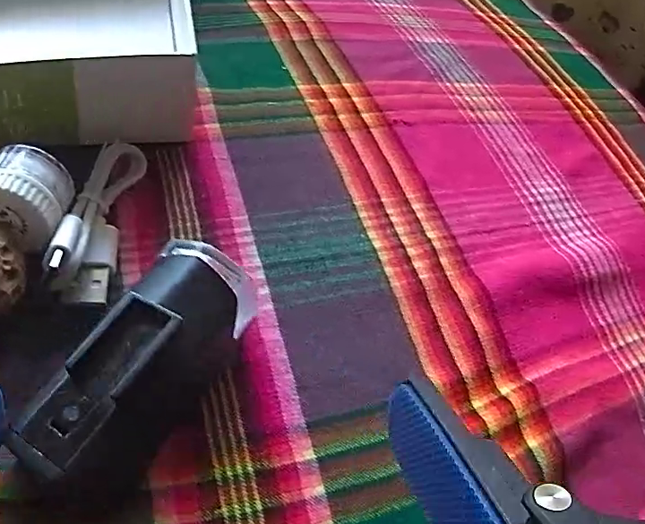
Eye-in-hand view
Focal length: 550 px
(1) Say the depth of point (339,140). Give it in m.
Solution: approx. 0.198 metres
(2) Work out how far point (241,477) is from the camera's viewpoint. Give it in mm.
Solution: approx. 118 millimetres
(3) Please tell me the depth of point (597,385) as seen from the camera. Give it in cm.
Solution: approx. 15.4 centimetres
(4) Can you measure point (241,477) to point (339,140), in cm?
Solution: approx. 12.5 centimetres
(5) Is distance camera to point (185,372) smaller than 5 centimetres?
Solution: no
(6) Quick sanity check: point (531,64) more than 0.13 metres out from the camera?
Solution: yes
